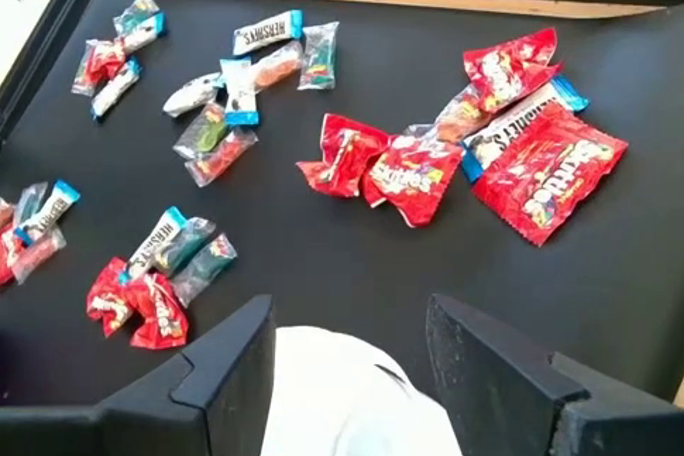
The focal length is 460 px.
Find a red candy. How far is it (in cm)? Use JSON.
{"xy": [546, 172], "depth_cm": 30.7}
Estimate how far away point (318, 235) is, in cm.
39.3
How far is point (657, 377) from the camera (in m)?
0.257
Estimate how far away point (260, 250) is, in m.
0.414
